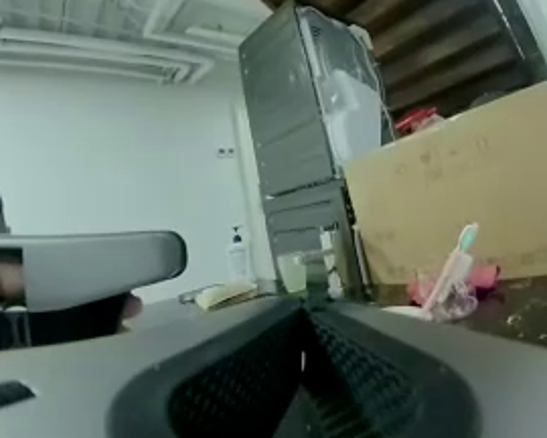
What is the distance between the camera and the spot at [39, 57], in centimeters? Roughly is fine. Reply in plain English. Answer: It's 190 centimeters away.
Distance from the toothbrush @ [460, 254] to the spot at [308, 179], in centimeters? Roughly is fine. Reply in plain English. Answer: Close to 83 centimeters.
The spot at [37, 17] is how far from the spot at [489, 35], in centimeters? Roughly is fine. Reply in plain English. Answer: I'd say 337 centimeters.
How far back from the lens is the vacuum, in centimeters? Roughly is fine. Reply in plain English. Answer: I don't see a vacuum.
